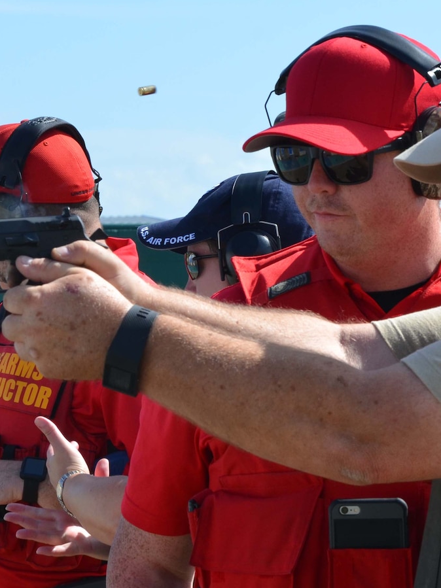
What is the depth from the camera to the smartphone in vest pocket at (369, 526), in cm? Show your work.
Opposite edges: (328, 524), (408, 523)
Real span parallel to the image plane ≈ 14.7 cm
Span in the image = sqrt((408 - 328)^2 + (524 - 523)^2) = 80 px
Focal length ≈ 1190 px
Distance from the camera = focal length * real span / span in the image = 1190 * 14.7 / 80 = 218.7 cm
